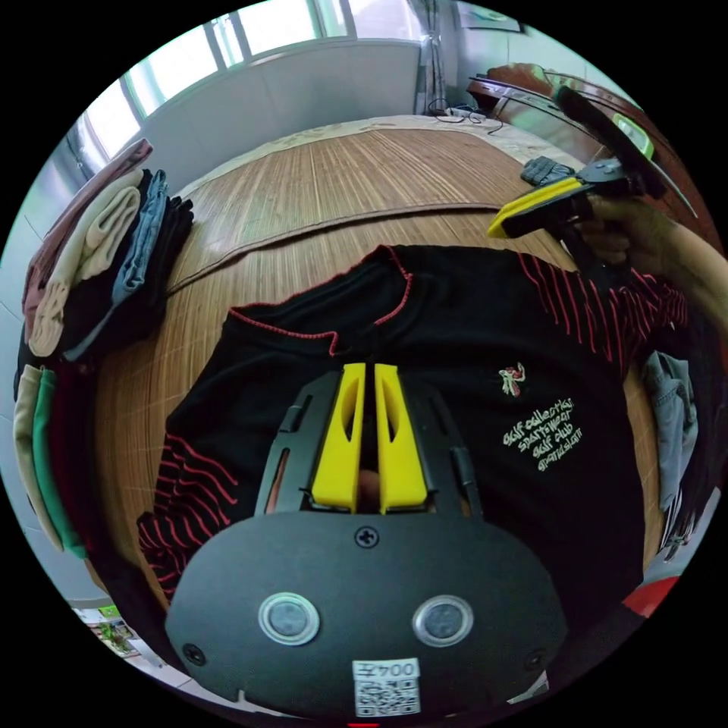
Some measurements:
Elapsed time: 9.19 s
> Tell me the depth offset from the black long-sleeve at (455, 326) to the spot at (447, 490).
-12.1 cm
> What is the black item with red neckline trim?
It is a black top laid out flat.
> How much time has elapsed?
9.19 s
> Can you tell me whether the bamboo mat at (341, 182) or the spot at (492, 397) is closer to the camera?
the spot at (492, 397)
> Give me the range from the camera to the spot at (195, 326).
23.0 cm
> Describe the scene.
A dark garment lies spread out on a bed covered with a brown slatted mat, with folded clothes stacked at the sides. A gripper with yellow fingers is in the foreground, and a hand holds a similar one on the right. Bright windows and a pale wall are in the background.
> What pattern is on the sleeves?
The sleeves have red stripes on black.
